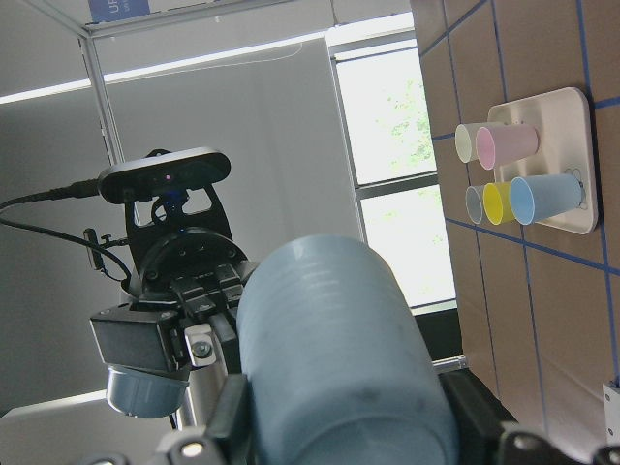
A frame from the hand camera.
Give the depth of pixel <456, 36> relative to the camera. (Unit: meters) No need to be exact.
Roughly 1.02 m.

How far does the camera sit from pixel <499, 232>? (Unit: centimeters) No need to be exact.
Looks like 101 cm.

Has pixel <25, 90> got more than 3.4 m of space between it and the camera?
No

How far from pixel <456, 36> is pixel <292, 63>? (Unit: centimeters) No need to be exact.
Just about 152 cm.

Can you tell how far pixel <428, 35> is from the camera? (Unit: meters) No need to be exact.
Pixel <428, 35> sits about 1.19 m away.

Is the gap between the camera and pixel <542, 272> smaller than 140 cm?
Yes

